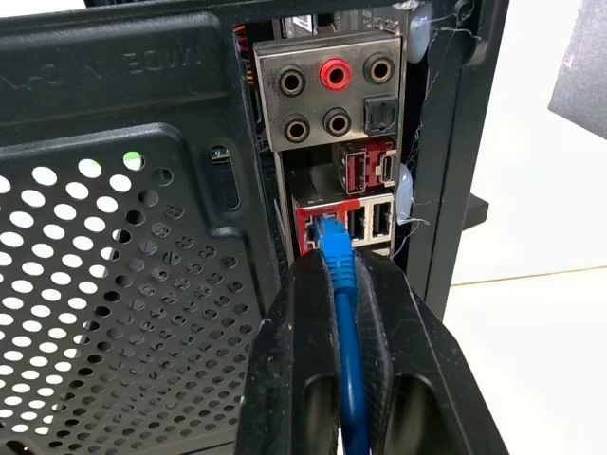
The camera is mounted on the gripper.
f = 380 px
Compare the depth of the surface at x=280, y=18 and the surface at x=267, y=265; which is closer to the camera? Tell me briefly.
The surface at x=280, y=18 is nearer.
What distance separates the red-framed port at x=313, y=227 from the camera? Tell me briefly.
Approximately 11.7 cm.
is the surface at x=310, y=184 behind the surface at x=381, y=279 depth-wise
yes
